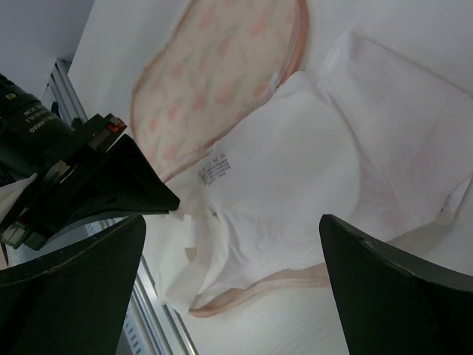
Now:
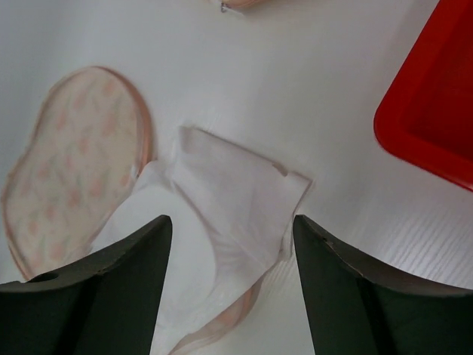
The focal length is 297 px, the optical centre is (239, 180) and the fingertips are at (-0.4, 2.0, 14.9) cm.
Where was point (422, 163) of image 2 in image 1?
out of view
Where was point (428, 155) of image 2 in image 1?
out of view
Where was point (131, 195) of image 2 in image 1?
[267, 103]
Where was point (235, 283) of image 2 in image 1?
[374, 229]
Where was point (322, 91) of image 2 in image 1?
out of view
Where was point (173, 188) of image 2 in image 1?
[328, 100]
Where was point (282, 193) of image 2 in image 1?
[471, 138]
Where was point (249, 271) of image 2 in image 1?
[394, 221]
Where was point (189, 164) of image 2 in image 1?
[355, 76]
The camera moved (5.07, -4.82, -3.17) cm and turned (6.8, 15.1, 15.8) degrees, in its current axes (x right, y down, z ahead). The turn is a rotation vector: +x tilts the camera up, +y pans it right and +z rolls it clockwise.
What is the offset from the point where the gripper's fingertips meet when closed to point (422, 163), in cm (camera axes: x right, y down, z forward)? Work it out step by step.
Match in image 1: out of view, so can't triangulate
Depth by eye: about 15.7 cm
Right of the camera: about 9.9 cm
Down from the camera: about -0.9 cm
Offset = (right, down, depth) - fingertips = (9.9, -0.9, 15.7) - (-0.4, 2.0, 14.9) = (10.3, -2.9, 0.8) cm
Between the fingers? no
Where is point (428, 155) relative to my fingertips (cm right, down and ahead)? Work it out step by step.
Match in image 1: out of view, so can't triangulate
Depth by eye: about 15.6 cm
Right of the camera: about 10.1 cm
Down from the camera: about -1.3 cm
Offset = (right, down, depth) - fingertips = (10.1, -1.3, 15.6) - (-0.4, 2.0, 14.9) = (10.5, -3.3, 0.7) cm
Between the fingers? no
